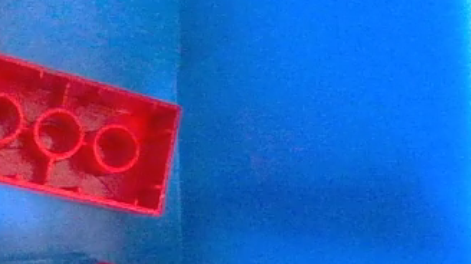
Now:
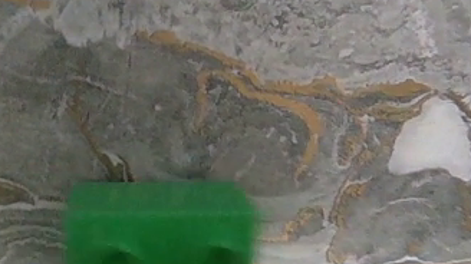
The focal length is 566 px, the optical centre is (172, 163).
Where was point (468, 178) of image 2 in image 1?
out of view
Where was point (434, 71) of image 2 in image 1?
out of view
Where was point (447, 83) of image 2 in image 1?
out of view
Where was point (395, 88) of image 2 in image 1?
out of view
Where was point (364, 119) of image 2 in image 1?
out of view
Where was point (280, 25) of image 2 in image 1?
out of view
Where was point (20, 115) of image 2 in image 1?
out of view
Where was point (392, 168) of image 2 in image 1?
out of view
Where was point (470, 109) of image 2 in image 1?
out of view
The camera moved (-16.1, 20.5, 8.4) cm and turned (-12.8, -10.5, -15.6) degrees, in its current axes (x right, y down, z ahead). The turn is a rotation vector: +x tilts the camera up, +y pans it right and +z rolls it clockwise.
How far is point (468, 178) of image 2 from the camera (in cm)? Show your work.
Match in image 1: out of view, so can't triangulate
Depth by eye ≈ 12.6 cm
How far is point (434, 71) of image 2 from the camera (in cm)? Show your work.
Match in image 1: out of view, so can't triangulate
Depth by eye ≈ 11.9 cm
